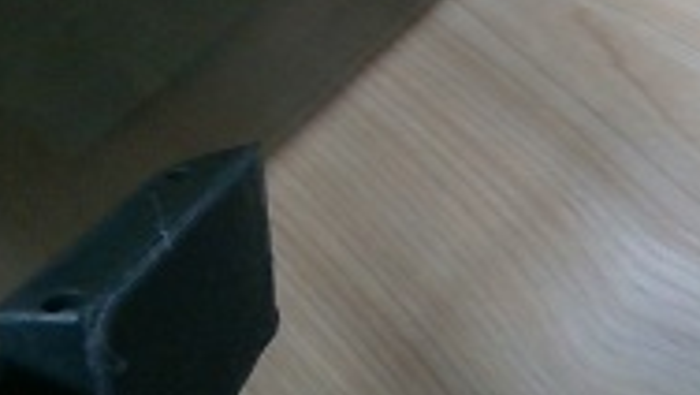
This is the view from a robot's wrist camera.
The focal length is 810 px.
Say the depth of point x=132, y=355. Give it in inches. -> 2.9 in
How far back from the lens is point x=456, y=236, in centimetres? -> 14.6 cm
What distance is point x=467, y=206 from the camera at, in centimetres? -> 14.9 cm
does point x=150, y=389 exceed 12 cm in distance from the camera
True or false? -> False
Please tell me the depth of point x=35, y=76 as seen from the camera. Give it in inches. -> 7.7 in
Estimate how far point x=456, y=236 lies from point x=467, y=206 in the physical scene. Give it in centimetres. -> 0.6 cm
